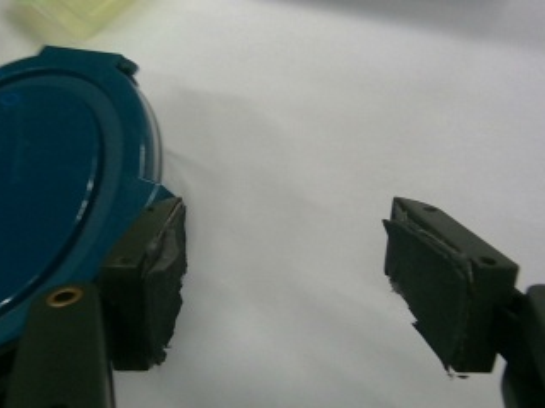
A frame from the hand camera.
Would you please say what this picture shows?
A close view of two dark gripper fingers held open above a white surface, with a round blue-topped item at the left.
Please tell me the depth of the spot at x=4, y=196 as seen from the camera. Answer in a sentence.
The depth is 136 millimeters.
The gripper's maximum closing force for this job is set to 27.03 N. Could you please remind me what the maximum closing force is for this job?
The maximum closing force is 27.03 N.
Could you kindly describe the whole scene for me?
Two black gripper fingers with worn, ragged pads reach in from the lower part of the view over a plain white surface. A round, dark blue item sits at the left edge, partly cut off, beside one of the fingers. A blurry, pale yellow-green item is partly visible at the top left.
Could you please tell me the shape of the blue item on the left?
Round, with small tabs on its rim
